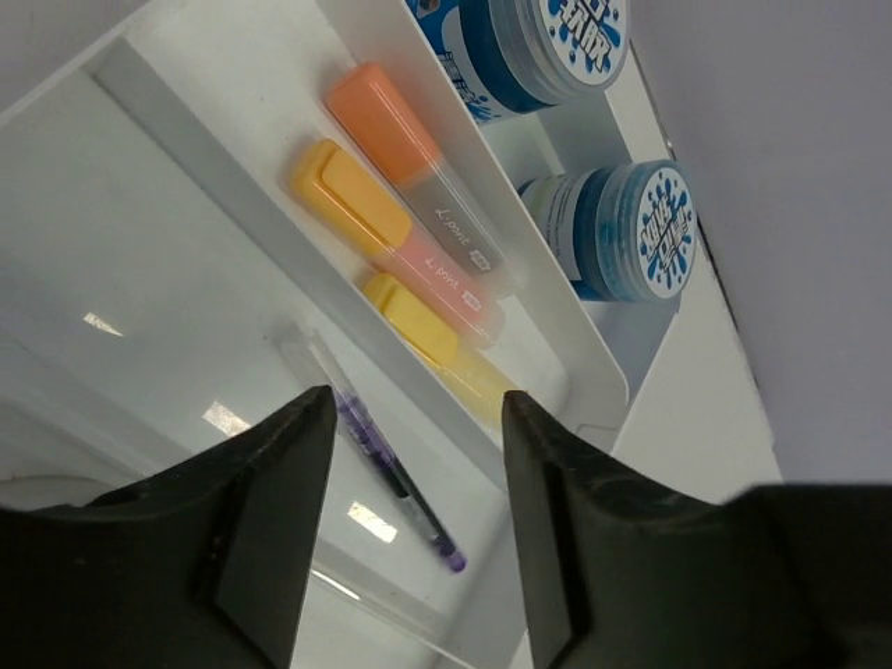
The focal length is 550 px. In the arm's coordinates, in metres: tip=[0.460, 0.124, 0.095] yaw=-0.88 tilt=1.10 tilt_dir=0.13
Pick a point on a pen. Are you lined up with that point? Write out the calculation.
Pen: pixel (357, 424)
Spot straight below the gripper: (289, 382)
Offset right in the image ≈ 0.030 m
Offset up in the image ≈ -0.018 m
Image right, in the arm's axes = (cos(yaw), sin(yaw)) = (cos(-0.88), sin(-0.88)) = (0.637, -0.771)
Image up, in the arm's axes = (-sin(yaw), cos(yaw)) = (0.771, 0.637)
Move = offset right × image right + offset up × image up = 0.030 × (0.637, -0.771) + (-0.018) × (0.771, 0.637) = (0.005, -0.035) m
New position = tip + move = (0.460, 0.124) + (0.005, -0.035) = (0.465, 0.089) m
Length of the move = √(0.005² + (-0.035)²) = 0.035 m
Lined up (within 0.02 m)? 0.035 ≥ 0.02, so no
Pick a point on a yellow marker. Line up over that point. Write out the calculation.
Yellow marker: pixel (468, 375)
Spot straight below the gripper: (289, 382)
Offset right in the image ≈ 0.079 m
Offset up in the image ≈ -0.002 m
Image right, in the arm's axes = (cos(yaw), sin(yaw)) = (cos(-0.88), sin(-0.88)) = (0.637, -0.771)
Image up, in the arm's axes = (-sin(yaw), cos(yaw)) = (0.771, 0.637)
Move = offset right × image right + offset up × image up = 0.079 × (0.637, -0.771) + (-0.002) × (0.771, 0.637) = (0.049, -0.062) m
New position = tip + move = (0.460, 0.124) + (0.049, -0.062) = (0.509, 0.062) m
Length of the move = √(0.049² + (-0.062)²) = 0.079 m
Lined up already (within 0.02 m)? 0.079 ≥ 0.02, so no
